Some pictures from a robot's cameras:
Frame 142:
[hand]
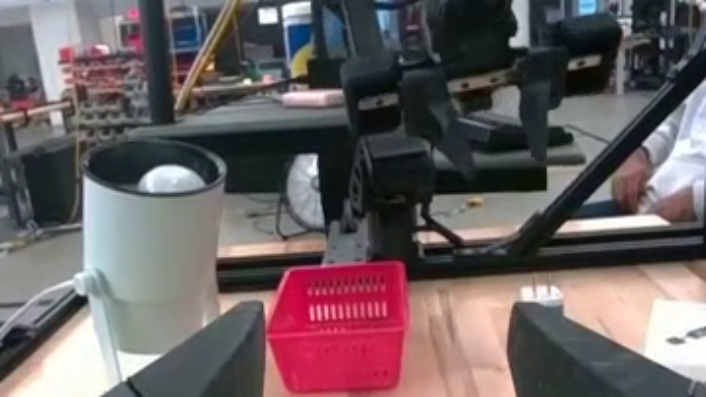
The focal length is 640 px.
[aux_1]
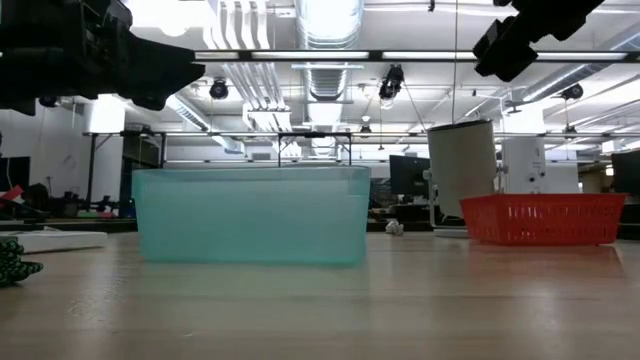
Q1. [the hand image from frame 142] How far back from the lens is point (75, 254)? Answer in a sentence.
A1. It's about 355.0 cm away.

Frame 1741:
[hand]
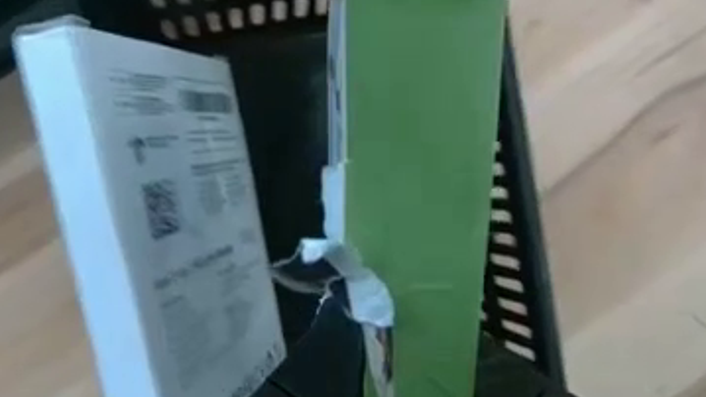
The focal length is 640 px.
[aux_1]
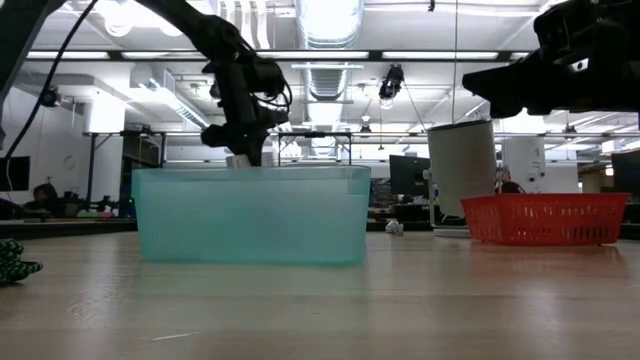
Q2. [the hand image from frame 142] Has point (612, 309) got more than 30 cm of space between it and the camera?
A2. Yes.

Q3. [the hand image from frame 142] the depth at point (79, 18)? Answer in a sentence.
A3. It's roughly 432.9 cm from the lens.

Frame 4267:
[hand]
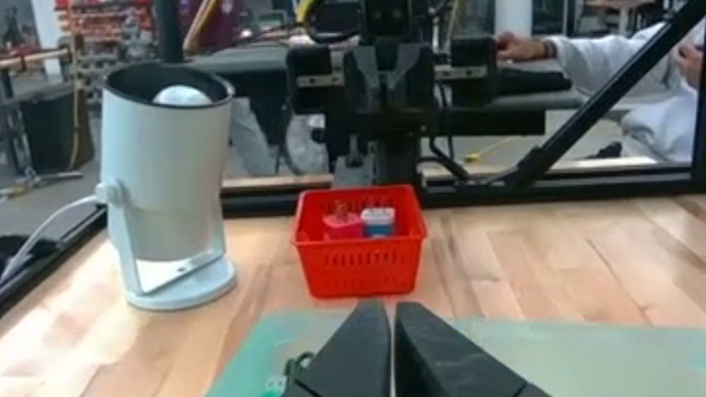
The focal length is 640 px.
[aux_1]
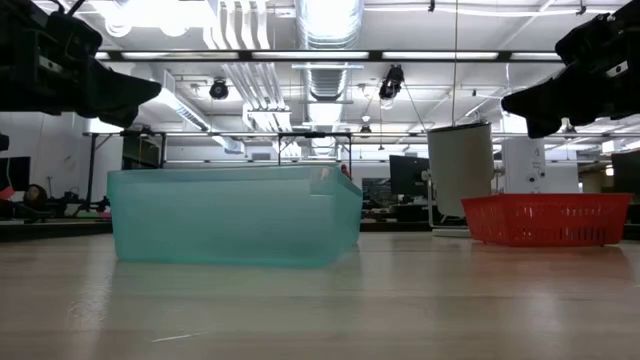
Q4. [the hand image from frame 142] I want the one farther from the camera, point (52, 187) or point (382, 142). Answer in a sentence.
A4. Point (52, 187) is the farther one.

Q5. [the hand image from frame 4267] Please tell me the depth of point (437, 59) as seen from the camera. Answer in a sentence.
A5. That's 57.8 cm.

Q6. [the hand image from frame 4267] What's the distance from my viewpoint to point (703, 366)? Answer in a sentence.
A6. It's 34.1 cm away.

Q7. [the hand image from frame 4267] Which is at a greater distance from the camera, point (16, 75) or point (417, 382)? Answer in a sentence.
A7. I think point (16, 75).

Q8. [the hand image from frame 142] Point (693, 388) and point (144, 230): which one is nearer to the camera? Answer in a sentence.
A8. Point (693, 388) is nearer the lens.

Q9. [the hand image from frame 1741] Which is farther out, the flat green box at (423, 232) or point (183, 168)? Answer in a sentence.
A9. Point (183, 168) is deeper.

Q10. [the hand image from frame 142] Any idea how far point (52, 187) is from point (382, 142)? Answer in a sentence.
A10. It comes to 367.6 cm.

